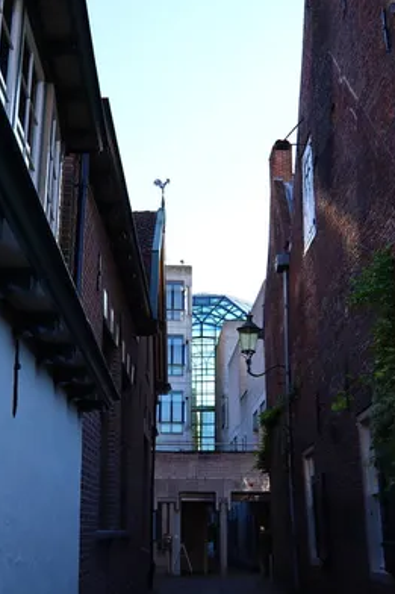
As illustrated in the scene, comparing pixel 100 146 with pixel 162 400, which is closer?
pixel 100 146

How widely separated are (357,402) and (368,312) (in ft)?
4.21

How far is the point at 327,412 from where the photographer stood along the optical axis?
11.8m

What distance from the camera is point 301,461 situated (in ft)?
47.0

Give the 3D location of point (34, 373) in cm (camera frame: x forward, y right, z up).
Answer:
(456, -99, -47)

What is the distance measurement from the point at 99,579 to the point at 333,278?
222 inches

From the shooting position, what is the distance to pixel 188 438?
46.2m

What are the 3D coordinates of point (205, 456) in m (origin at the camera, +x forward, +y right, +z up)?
(28.01, 0.28, -6.03)

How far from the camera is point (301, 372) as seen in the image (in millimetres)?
14345

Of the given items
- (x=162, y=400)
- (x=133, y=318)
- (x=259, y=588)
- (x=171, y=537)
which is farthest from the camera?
(x=162, y=400)

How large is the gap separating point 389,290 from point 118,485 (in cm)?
506

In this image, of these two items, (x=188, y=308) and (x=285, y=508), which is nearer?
(x=285, y=508)

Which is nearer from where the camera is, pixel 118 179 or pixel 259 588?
pixel 118 179

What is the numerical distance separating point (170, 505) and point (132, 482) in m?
17.5

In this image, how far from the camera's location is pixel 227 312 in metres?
53.5

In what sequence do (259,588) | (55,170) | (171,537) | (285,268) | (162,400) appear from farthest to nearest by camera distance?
(162,400)
(171,537)
(259,588)
(285,268)
(55,170)

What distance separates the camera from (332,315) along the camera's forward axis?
11.5 m

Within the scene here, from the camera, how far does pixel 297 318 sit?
15013 millimetres

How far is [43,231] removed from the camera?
11.7 ft

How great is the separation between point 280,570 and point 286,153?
11.0 meters

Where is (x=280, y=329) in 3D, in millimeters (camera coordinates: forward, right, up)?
(18036, 2002, -787)

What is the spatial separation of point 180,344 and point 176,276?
14.4 ft

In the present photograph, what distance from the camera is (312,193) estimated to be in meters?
13.4
